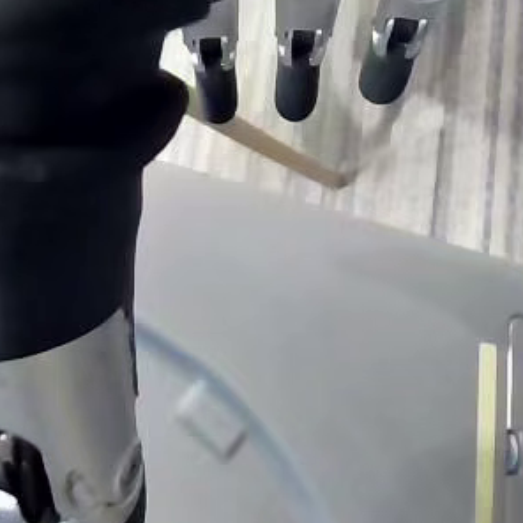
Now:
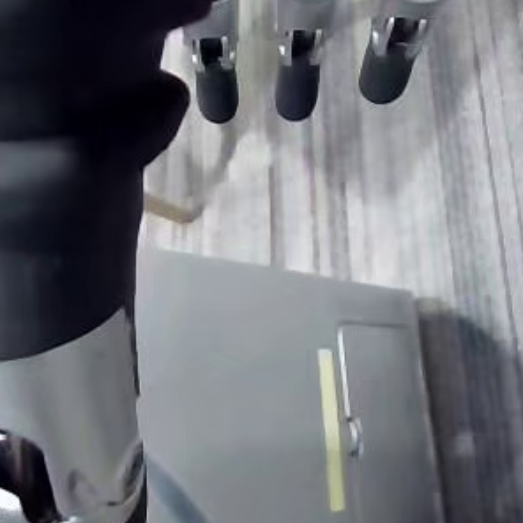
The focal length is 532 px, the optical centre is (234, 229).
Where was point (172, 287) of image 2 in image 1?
[311, 246]
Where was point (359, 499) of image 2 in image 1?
out of view
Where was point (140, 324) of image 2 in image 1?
[271, 282]
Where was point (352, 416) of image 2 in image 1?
[514, 427]
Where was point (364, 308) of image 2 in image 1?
out of view
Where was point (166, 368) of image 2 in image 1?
[296, 334]
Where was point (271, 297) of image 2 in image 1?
[426, 273]
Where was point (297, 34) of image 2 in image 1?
on the gripper
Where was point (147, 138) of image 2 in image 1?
on the gripper
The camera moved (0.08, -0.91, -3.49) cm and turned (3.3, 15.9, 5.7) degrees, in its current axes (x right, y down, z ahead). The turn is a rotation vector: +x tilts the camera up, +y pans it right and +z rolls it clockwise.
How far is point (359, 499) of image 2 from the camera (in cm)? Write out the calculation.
In image 1: out of view, so can't triangulate
Depth ≈ 36.8 cm
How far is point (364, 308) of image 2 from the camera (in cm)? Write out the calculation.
In image 1: out of view, so can't triangulate
Depth ≈ 41.7 cm
